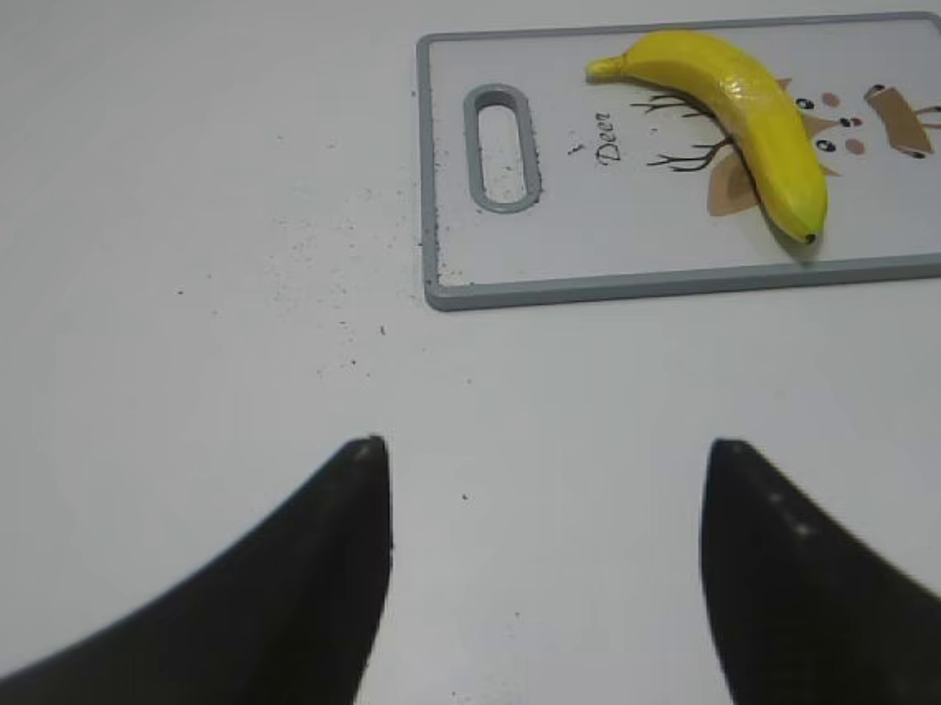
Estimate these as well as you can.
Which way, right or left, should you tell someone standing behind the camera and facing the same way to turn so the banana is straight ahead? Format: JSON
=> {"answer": "right"}
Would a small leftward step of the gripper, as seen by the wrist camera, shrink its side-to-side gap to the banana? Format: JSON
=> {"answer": "no"}
